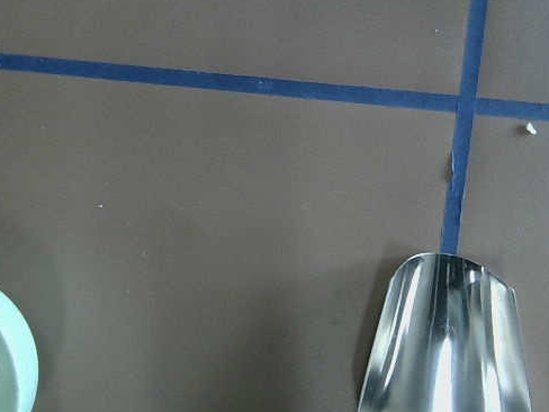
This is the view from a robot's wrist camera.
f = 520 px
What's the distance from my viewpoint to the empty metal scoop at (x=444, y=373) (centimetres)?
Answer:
30.0 cm
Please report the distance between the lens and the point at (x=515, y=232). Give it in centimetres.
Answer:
30.6 cm
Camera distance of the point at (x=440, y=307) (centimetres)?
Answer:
30.2 cm
